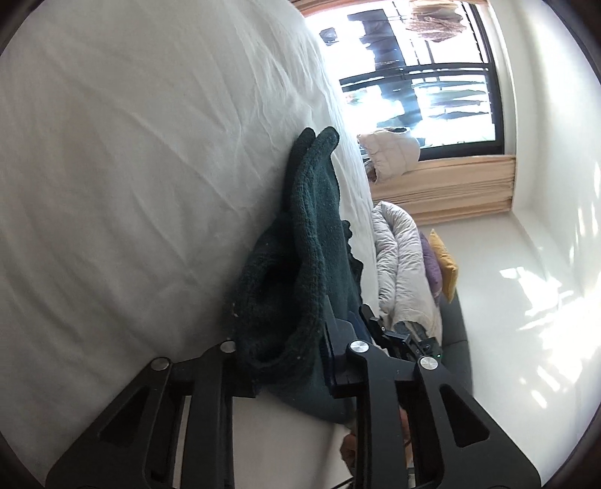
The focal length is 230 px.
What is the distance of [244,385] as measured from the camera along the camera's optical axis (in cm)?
7.3

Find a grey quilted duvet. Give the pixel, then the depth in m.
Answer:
[398,263], 1.282 m

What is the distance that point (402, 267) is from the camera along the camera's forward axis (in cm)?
123.7

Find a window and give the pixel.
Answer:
(432, 83)

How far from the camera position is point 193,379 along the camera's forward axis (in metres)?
0.06

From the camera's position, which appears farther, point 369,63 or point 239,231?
point 369,63

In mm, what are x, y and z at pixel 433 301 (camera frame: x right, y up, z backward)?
(893, -380, -1284)

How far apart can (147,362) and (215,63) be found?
17.9 cm

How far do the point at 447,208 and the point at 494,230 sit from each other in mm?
727

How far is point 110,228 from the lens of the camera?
65 mm

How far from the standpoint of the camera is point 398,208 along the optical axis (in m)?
1.51

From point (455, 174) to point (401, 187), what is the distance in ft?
2.30

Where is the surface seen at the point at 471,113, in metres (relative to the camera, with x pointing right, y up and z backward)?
(2.285, 1.664, -2.011)

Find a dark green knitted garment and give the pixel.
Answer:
(312,241)

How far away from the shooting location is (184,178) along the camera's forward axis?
0.10m

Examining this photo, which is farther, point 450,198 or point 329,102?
point 450,198

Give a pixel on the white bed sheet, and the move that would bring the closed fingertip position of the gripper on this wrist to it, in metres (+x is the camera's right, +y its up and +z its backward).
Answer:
[132,158], offset (-0.066, 0.069, 0.057)

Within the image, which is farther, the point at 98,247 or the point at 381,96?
the point at 381,96

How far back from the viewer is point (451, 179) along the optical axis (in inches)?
85.33

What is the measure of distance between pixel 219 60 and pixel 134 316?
0.17 m

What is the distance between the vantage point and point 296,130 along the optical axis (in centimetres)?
26.2
